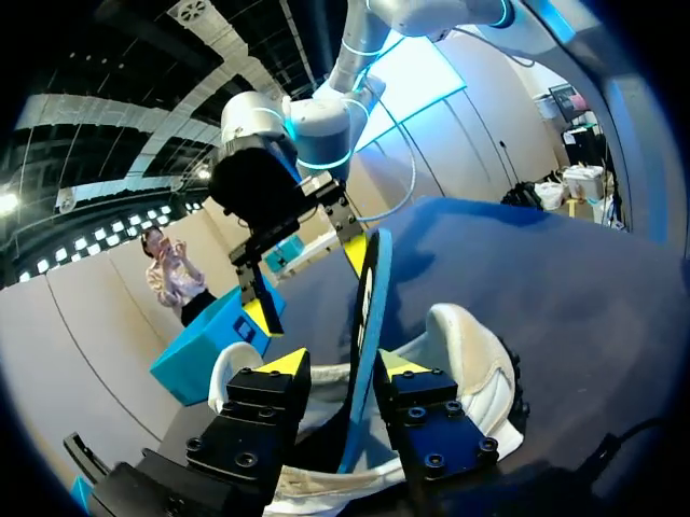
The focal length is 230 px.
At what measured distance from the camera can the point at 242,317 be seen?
477mm

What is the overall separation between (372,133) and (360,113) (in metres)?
1.276

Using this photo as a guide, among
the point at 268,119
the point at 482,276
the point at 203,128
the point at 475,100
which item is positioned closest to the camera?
the point at 268,119

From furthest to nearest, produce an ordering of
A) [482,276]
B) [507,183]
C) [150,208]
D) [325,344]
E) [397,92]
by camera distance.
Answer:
[150,208] > [507,183] > [397,92] > [325,344] > [482,276]

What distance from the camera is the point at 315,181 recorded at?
7.67 inches

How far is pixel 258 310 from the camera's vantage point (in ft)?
0.603

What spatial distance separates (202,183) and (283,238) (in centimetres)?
732.3

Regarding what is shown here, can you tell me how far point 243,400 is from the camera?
68 millimetres

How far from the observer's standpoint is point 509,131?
1598mm

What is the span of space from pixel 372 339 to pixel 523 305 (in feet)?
0.702

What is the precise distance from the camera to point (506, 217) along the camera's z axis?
363 millimetres

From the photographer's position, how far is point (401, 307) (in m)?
0.345

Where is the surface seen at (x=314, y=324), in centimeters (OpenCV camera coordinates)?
(-6.1, 12.9, 47.0)

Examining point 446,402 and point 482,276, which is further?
point 482,276

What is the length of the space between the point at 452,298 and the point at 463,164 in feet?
6.914

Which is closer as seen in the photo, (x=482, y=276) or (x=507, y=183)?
(x=482, y=276)

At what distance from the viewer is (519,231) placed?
0.983ft

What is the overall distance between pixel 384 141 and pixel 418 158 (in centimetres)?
39.6

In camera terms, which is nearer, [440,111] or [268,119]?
[268,119]

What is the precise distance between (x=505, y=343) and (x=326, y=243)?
1.668m

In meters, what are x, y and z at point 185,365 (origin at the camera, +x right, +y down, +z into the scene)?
(-0.334, 0.217, 0.365)

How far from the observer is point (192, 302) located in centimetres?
126.5

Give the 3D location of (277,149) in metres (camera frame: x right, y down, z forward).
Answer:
(-0.063, -0.111, 0.195)
